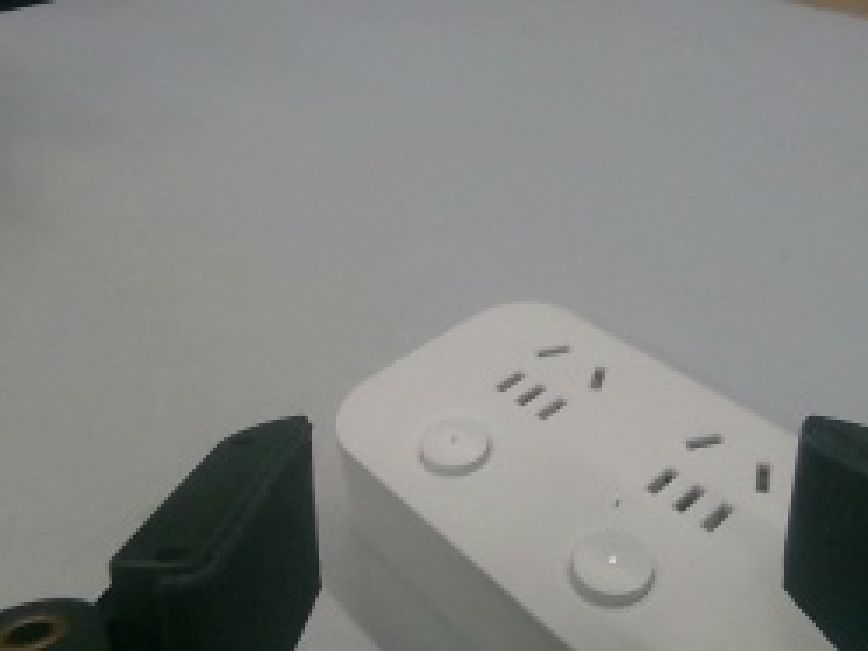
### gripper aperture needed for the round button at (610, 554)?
Approximately 1.4 centimeters.

